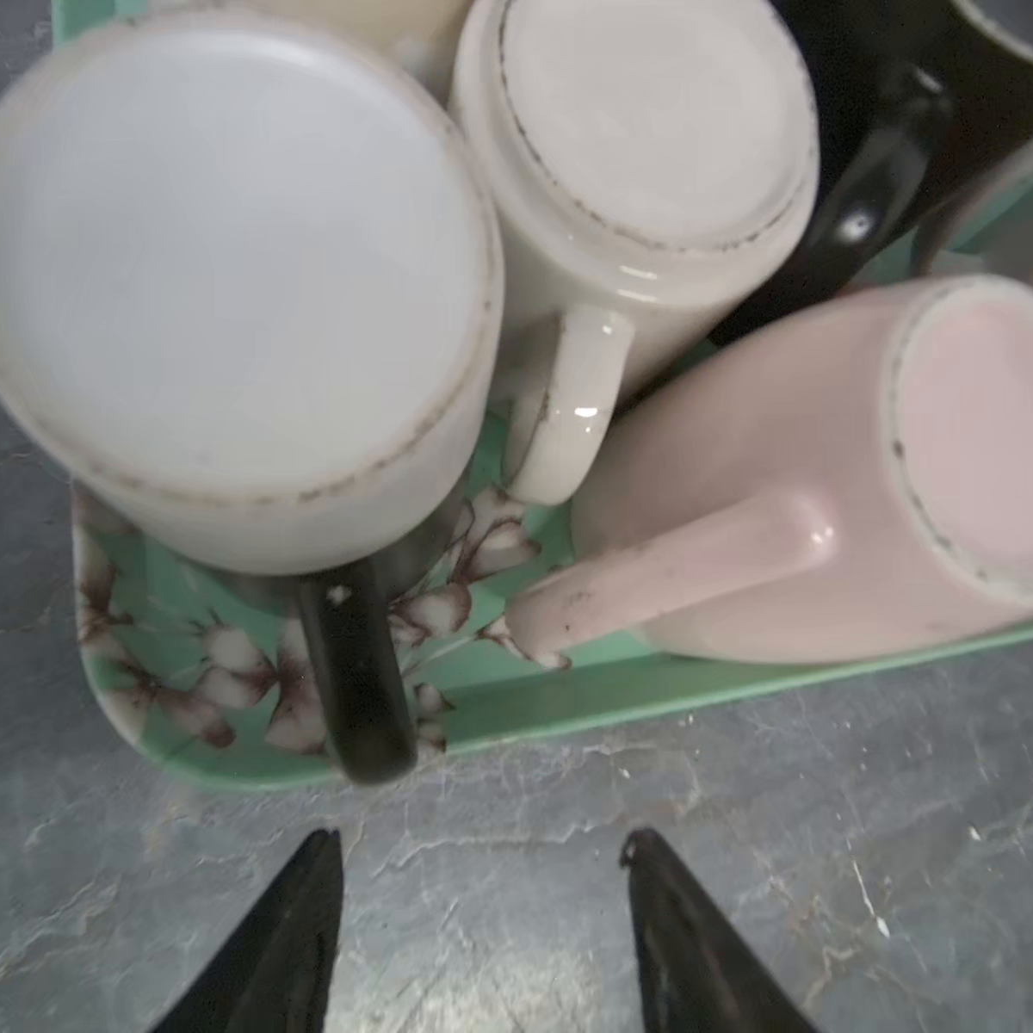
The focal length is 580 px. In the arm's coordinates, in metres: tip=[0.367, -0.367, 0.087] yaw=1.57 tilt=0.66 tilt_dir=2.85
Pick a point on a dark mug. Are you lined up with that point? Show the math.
Dark mug: at (942, 80)
Where the gripper would land if lowered vertically: (429, 771)
Error right in the image ≈ 0.102 m
Error up in the image ≈ 0.145 m
Image right, in the arm's axes = (cos(yaw), sin(yaw)) = (cos(1.57), sin(1.57)) = (0.001, 1.000)
Image up, in the arm's axes = (-sin(yaw), cos(yaw)) = (-1.000, 0.001)
Move = error right × image right + error up × image up = 0.102 × (0.001, 1.000) + 0.145 × (-1.000, 0.001) = (-0.145, 0.102) m
New position = tip + move = (0.367, -0.367) + (-0.145, 0.102) = (0.222, -0.265) m
Distance to move = √((-0.145)² + 0.102²) = 0.177 m
Lined up (within 0.02 m)? 0.177 ≥ 0.02, so no
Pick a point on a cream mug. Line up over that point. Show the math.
Cream mug: at (638, 123)
Where the gripper would land if lowered vertically: (429, 771)
Error right in the image ≈ 0.031 m
Error up in the image ≈ 0.127 m
Image right, in the arm's axes = (cos(yaw), sin(yaw)) = (cos(1.57), sin(1.57)) = (0.001, 1.000)
Image up, in the arm's axes = (-sin(yaw), cos(yaw)) = (-1.000, 0.001)
Move = error right × image right + error up × image up = 0.031 × (0.001, 1.000) + 0.127 × (-1.000, 0.001) = (-0.127, 0.031) m
New position = tip + move = (0.367, -0.367) + (-0.127, 0.031) = (0.240, -0.336) m
Distance to move = √((-0.127)² + 0.031²) = 0.131 m
Lined up before moving (within 0.02 m)? 0.131 ≥ 0.02, so no
